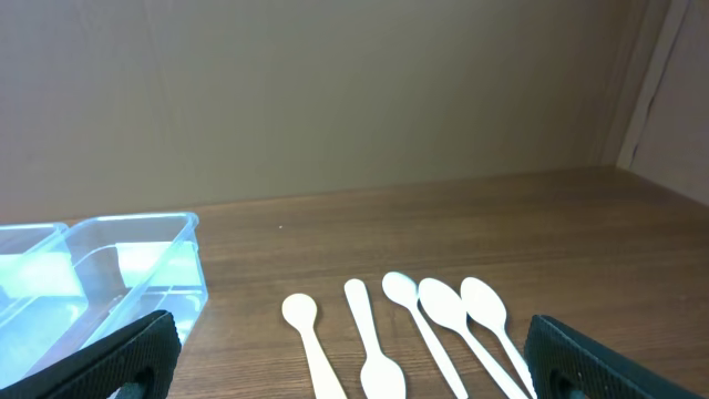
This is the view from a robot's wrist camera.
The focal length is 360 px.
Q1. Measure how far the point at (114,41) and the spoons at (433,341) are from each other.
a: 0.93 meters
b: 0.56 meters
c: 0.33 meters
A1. b

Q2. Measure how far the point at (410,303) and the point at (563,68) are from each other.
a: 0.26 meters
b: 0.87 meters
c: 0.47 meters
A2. c

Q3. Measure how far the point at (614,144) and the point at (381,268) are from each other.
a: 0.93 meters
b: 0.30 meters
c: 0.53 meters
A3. c

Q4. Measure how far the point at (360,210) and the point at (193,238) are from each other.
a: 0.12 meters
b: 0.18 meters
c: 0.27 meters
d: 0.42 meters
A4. c

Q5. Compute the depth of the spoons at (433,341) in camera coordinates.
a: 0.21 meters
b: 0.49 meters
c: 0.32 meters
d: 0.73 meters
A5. c

